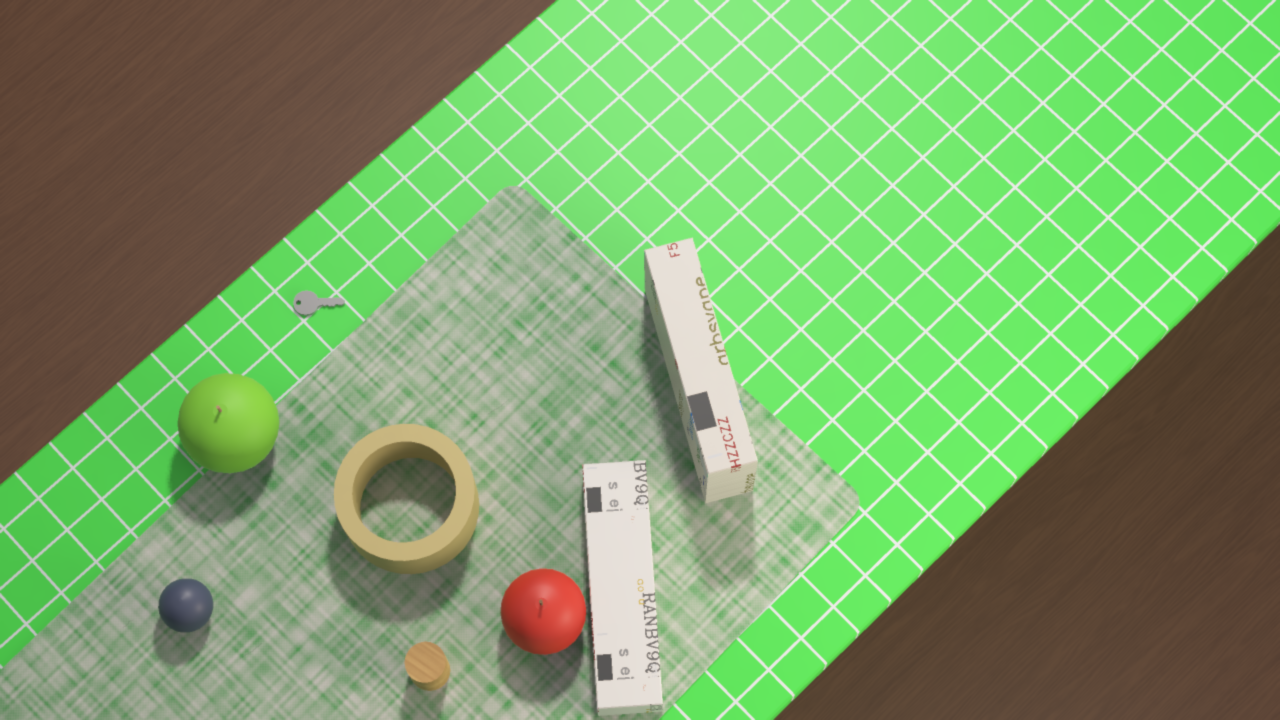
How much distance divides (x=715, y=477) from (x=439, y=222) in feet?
1.039

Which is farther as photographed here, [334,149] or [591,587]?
[334,149]

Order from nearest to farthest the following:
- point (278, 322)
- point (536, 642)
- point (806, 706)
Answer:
1. point (536, 642)
2. point (278, 322)
3. point (806, 706)

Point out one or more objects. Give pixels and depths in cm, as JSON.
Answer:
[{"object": "box", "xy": [622, 588], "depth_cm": 169.6}]

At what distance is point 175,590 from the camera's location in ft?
5.563

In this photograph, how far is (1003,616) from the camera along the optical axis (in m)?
2.422

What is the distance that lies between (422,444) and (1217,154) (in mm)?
662

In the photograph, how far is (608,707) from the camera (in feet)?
5.483

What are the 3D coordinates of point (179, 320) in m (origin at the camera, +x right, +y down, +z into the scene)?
(-0.497, -0.043, 2.522)

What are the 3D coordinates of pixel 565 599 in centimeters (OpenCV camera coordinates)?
(-5.3, 17.2, 167.6)

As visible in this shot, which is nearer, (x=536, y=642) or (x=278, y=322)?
(x=536, y=642)

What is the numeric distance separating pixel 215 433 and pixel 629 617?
330 mm

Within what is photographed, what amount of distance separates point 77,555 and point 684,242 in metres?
0.509

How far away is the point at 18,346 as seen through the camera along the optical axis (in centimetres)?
251.5

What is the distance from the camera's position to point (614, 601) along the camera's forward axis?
169.3cm

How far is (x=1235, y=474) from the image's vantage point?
8.084ft

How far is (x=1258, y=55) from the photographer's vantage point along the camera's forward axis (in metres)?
1.855

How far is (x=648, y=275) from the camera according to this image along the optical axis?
1.732 meters
